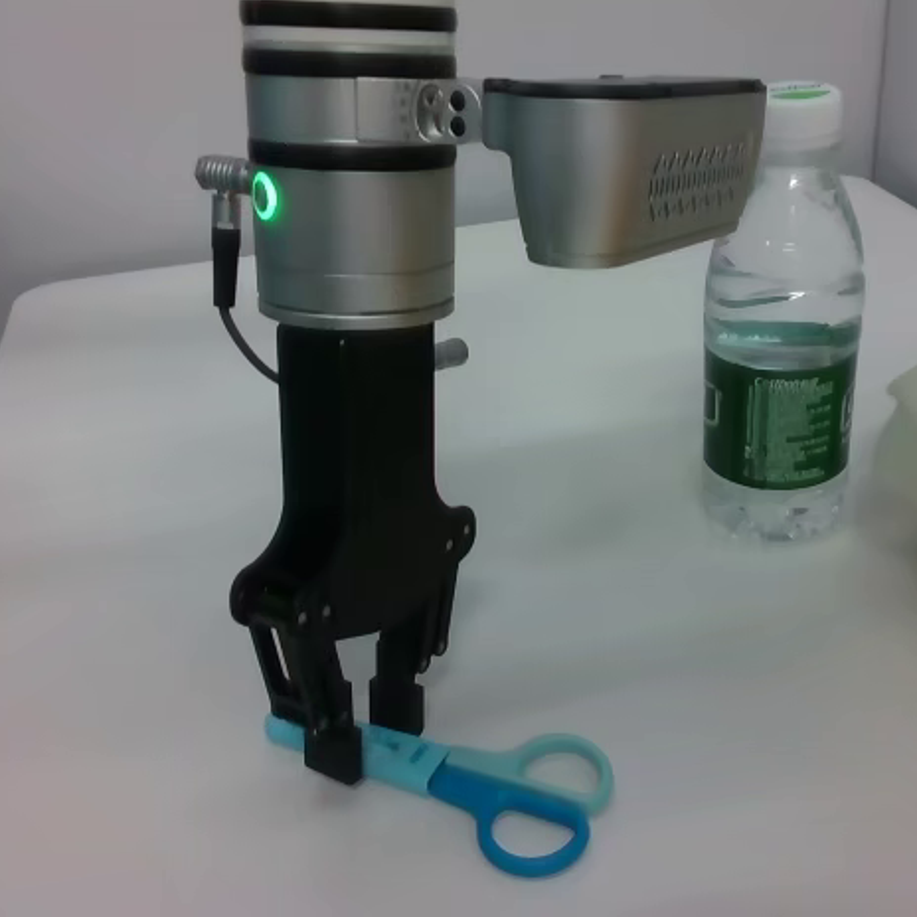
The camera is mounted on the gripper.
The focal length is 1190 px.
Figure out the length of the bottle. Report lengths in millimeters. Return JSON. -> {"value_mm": 180}
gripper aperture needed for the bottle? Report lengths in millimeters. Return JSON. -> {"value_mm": 60}
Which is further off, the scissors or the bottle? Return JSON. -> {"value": "bottle"}
